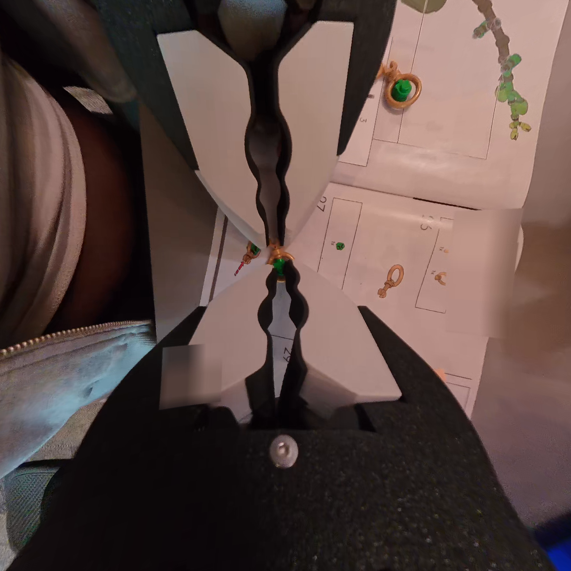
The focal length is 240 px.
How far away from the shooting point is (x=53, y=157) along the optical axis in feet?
0.522

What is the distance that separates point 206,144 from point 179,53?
27 millimetres

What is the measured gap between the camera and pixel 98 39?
6.56 inches

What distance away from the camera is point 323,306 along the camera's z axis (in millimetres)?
95

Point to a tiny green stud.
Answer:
(278, 266)

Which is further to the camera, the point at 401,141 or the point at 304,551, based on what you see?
the point at 401,141

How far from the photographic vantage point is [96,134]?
0.193m

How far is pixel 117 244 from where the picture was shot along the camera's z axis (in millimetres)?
192

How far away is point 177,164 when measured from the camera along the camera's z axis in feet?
0.502

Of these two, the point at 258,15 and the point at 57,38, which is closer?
the point at 258,15

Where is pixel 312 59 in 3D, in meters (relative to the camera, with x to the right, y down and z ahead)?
(0.010, -0.080, 0.085)

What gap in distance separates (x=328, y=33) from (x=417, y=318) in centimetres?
14.1

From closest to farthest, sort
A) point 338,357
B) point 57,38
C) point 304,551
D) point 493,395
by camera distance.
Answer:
point 304,551, point 338,357, point 493,395, point 57,38

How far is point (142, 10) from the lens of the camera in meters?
0.072

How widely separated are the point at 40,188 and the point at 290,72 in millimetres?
170

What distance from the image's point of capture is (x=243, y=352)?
0.075 meters

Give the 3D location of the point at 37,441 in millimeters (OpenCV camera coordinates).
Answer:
(-159, 100, 154)

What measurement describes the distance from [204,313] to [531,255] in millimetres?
185
